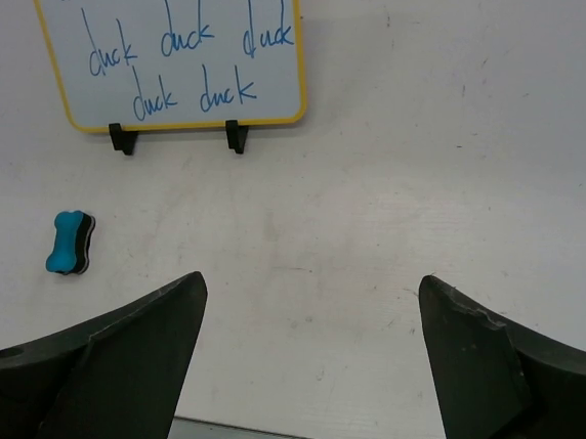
Were the wrist camera rolled upside down about its lens axis, would the blue writing @ <174, 41> show up to the right or left of the blue eraser @ <69, 258>? Answer: left
If you cut out the blue writing @ <174, 41> and the blue eraser @ <69, 258> and pasted them in a row reversing their left-to-right order, which would be leftmost, the blue eraser @ <69, 258> or the blue writing @ <174, 41>? Answer: the blue writing
